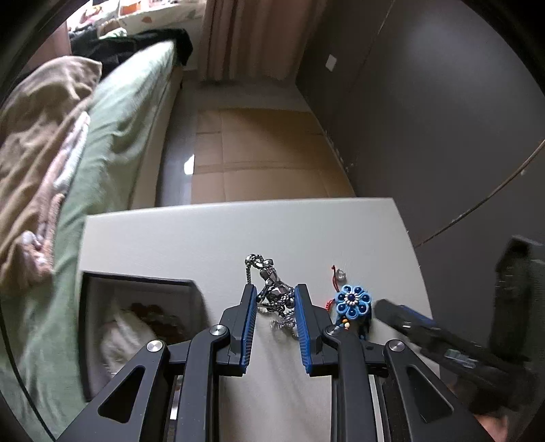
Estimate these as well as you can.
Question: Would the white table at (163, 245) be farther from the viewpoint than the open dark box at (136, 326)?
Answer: yes

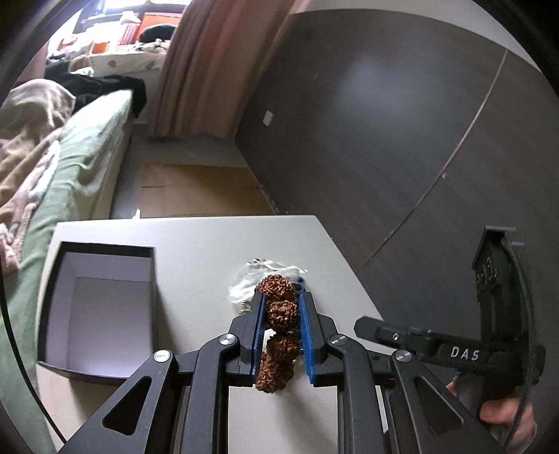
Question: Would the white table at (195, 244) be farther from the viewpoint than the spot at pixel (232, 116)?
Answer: no

